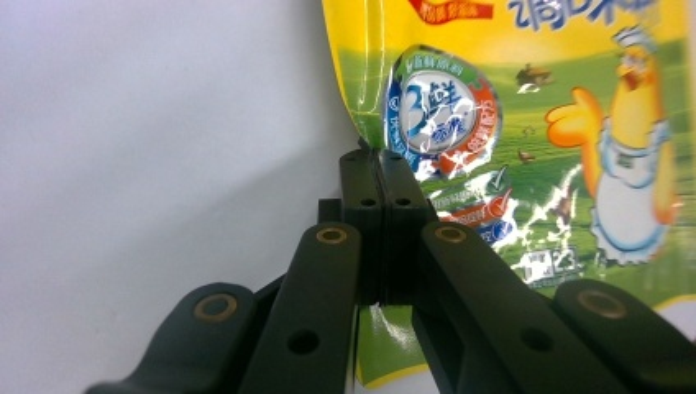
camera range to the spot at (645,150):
12.0 centimeters
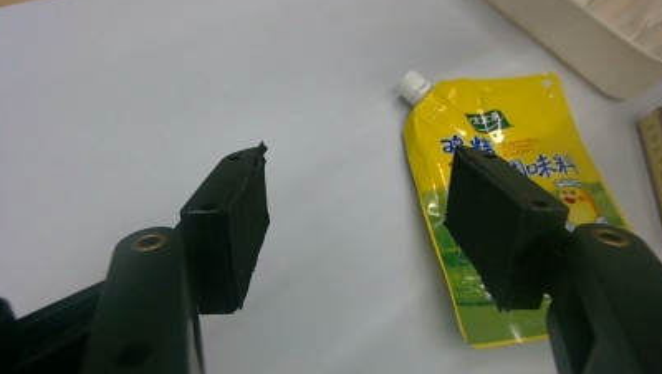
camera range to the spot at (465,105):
28.3 centimeters
